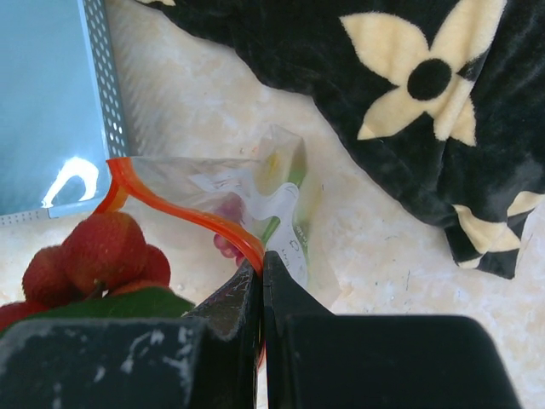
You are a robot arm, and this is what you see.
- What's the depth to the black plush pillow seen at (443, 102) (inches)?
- Roughly 10.6 in.
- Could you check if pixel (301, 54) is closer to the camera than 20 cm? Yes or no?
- No.
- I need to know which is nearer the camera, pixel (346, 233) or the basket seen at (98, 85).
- The basket seen at (98, 85) is nearer the lens.
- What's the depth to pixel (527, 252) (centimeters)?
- Roughly 40.8 cm.
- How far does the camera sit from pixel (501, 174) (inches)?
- 11.3 in or so.
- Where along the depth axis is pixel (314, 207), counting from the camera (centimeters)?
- Looks like 40.0 cm.
